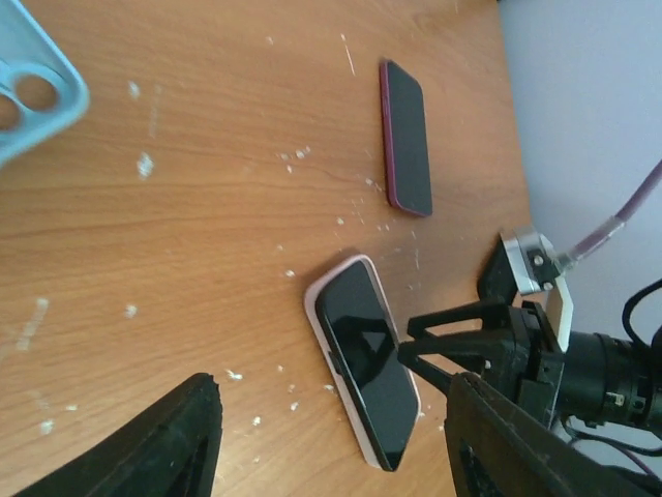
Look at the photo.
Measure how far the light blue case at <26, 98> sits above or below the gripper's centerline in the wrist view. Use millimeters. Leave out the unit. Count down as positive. -59
